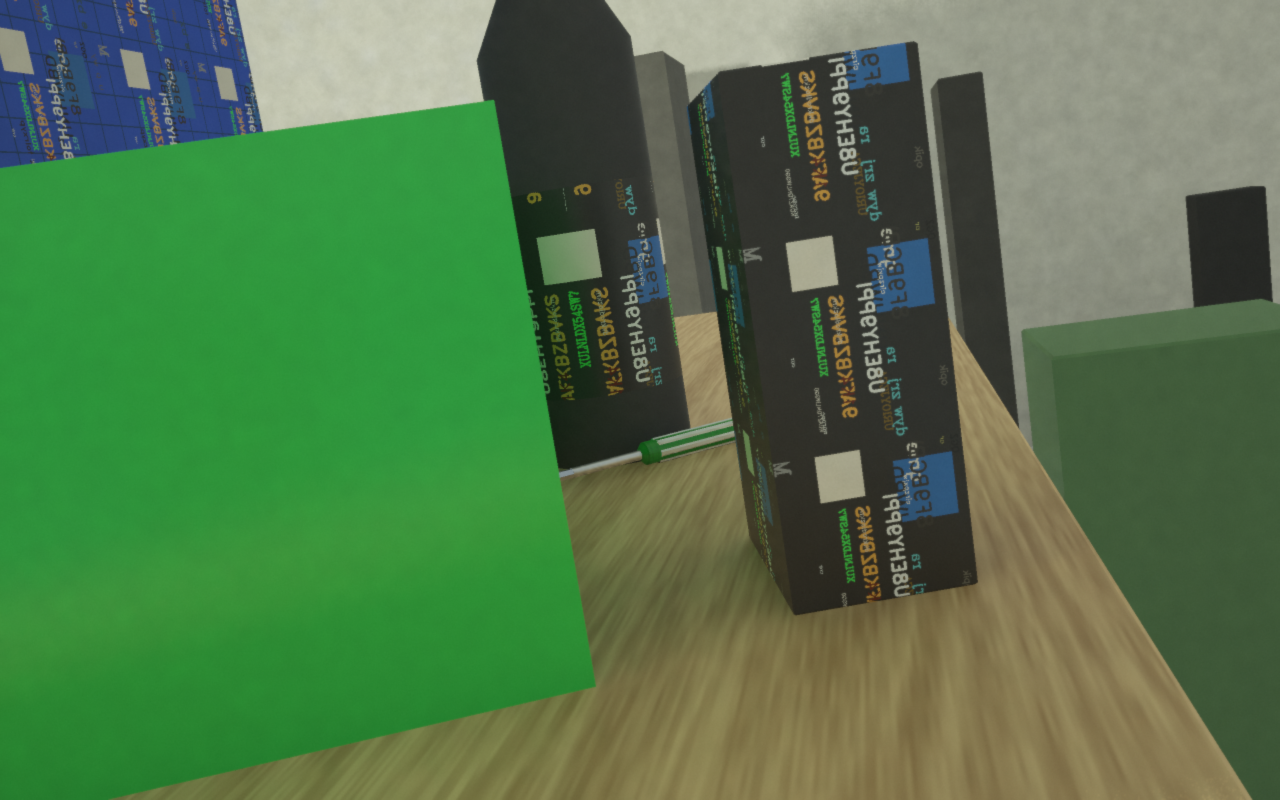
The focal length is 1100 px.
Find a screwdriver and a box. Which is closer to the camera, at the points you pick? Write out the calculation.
Screwdriver: pixel (664, 448), depth ≈ 59.8 cm
Box: pixel (835, 325), depth ≈ 33.9 cm
Compare the depths: 33.9 < 59.8
Closer: box
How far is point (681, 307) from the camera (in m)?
3.19
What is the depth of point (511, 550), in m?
0.31
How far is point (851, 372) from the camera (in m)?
0.34
